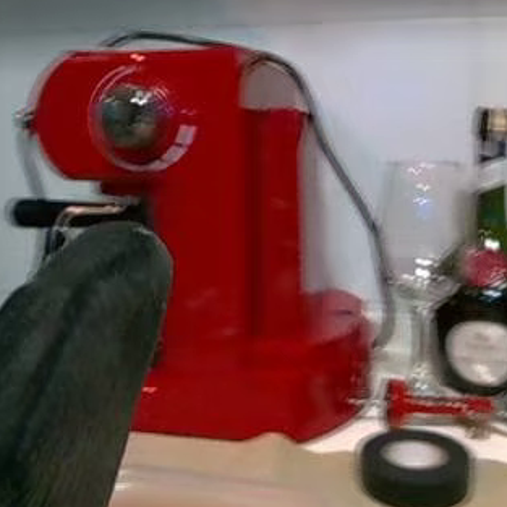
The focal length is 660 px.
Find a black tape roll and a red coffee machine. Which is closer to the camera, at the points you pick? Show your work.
Black tape roll: at (410, 468), depth ≈ 39.4 cm
Red coffee machine: at (190, 136), depth ≈ 45.7 cm
Depths: 39.4 < 45.7
Closer to the camera: black tape roll
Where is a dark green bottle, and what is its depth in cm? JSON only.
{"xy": [489, 323], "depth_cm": 51.6}
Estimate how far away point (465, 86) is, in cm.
62.7
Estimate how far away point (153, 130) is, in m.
0.452
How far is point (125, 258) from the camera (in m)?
0.083
